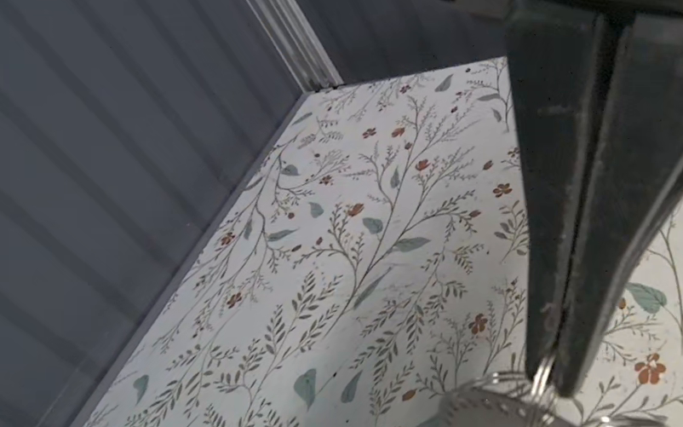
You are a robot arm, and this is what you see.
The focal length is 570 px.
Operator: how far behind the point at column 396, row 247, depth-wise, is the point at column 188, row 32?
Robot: 21.8 cm.
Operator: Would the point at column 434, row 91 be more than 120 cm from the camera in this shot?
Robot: Nope.
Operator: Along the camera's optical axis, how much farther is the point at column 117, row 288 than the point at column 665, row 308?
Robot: 31.7 cm.
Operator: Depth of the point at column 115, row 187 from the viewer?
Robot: 64.6 cm.
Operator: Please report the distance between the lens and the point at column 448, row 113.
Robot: 60.5 cm.
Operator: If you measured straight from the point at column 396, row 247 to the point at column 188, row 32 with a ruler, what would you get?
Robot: 37.0 cm.
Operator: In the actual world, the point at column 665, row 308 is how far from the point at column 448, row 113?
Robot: 33.3 cm.
